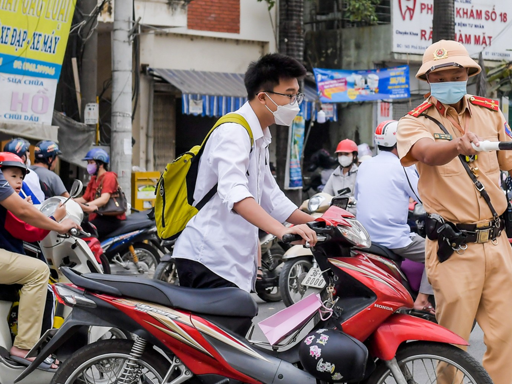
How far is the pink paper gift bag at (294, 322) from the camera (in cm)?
395.3
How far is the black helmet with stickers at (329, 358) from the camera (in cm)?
371.3
